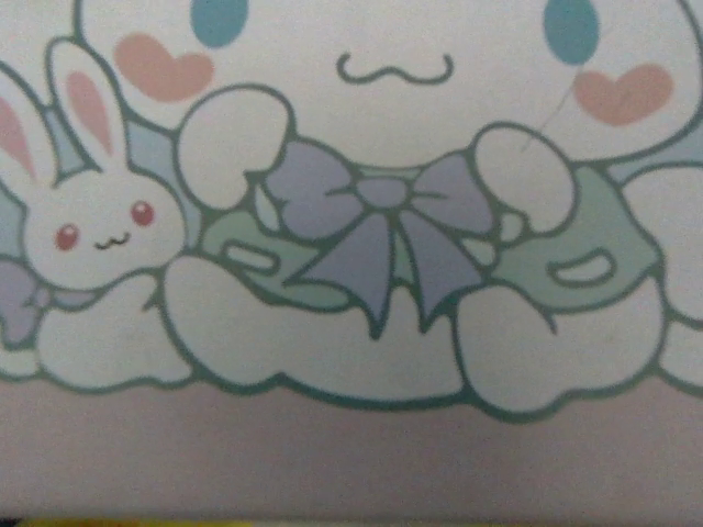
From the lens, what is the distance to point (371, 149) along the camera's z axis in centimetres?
3.7

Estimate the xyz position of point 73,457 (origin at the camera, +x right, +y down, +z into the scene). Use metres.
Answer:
(-0.025, 0.017, 0.037)

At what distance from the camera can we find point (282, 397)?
3.7cm

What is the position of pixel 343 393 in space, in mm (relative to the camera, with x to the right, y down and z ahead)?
(-1, 11, 36)

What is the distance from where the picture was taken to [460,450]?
0.115 feet

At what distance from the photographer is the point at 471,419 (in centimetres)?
3.5

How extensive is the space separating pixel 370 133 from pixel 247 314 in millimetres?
19

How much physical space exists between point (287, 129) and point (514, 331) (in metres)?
0.03

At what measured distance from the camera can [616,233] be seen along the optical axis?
0.04m

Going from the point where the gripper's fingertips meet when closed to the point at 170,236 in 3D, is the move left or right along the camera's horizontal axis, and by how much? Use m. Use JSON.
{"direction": "left", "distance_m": 0.017}

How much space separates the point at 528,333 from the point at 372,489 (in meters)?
0.02

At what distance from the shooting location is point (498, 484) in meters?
0.04

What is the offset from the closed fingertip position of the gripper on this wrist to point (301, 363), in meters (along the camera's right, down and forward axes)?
(-0.005, -0.027, -0.057)

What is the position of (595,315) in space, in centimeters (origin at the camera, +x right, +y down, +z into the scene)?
(2.0, 0.4, 3.5)

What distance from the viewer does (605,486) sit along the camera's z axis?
3.4 centimetres

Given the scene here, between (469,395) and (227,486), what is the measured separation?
22mm

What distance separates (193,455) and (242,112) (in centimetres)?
3.0

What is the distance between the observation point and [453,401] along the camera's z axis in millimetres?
36

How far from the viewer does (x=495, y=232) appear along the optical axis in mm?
36

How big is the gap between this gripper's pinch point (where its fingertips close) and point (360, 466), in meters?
0.06
